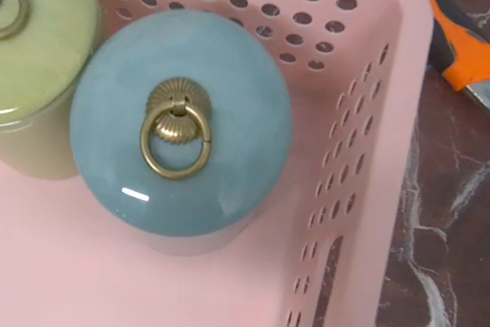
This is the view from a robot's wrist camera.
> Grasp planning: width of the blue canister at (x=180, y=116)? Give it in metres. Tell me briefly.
Edge to edge, the blue canister at (x=180, y=116) spans 0.078 meters.
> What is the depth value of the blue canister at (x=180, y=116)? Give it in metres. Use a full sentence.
By my estimate, the blue canister at (x=180, y=116) is 0.150 meters from the camera.
